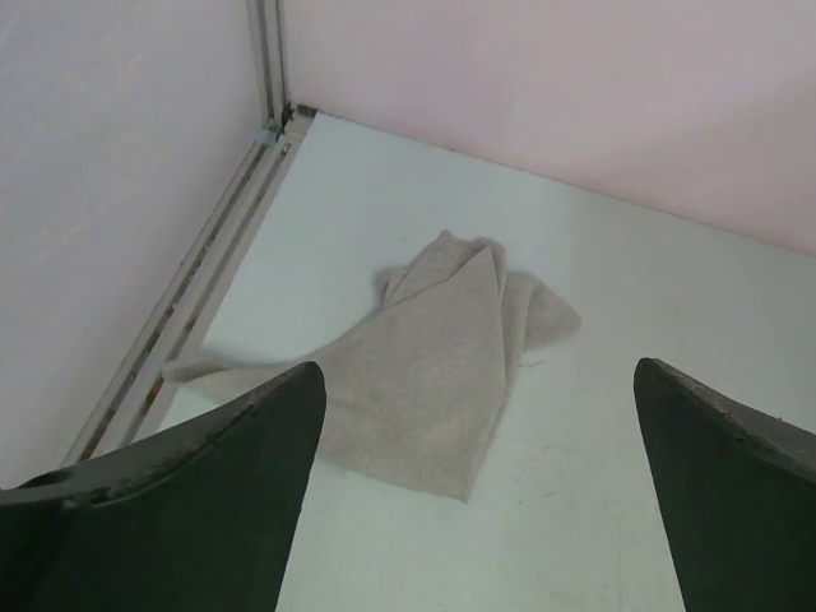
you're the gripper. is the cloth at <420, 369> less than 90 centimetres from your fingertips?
yes
